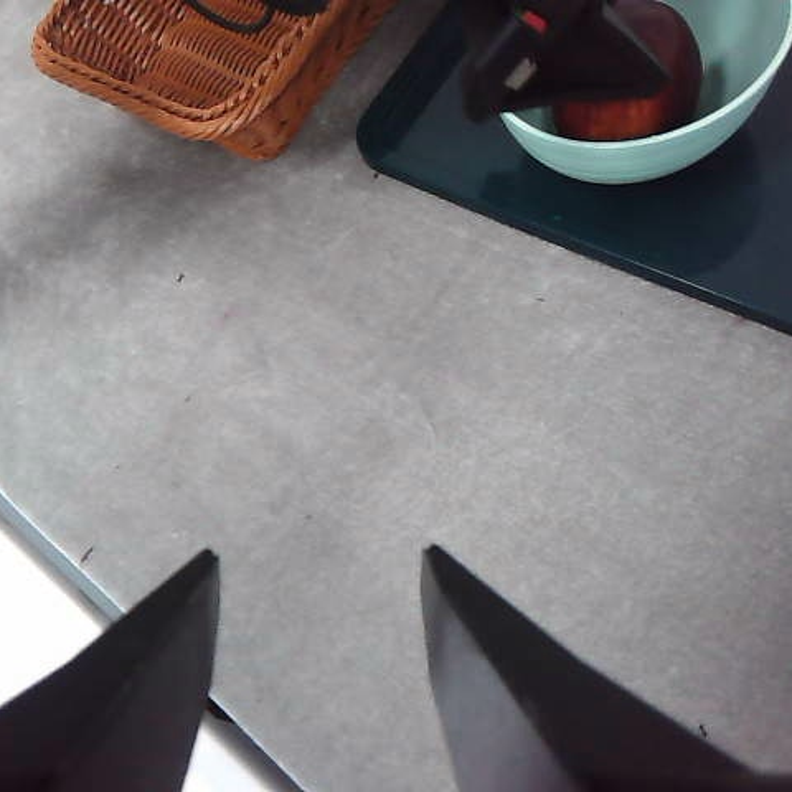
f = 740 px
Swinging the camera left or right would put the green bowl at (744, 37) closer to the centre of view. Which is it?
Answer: right
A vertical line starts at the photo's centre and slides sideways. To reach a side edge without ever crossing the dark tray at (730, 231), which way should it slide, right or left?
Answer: left
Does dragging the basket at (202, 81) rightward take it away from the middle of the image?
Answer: no
